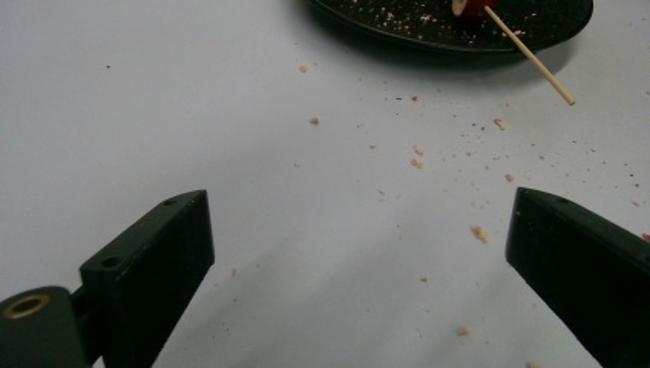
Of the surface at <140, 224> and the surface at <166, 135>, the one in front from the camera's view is the surface at <140, 224>.
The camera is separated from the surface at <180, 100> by 17.2 cm.
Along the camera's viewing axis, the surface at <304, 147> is 15.9 cm out.
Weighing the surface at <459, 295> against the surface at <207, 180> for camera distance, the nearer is the surface at <459, 295>.
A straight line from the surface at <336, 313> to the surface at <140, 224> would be 7.3 cm long.
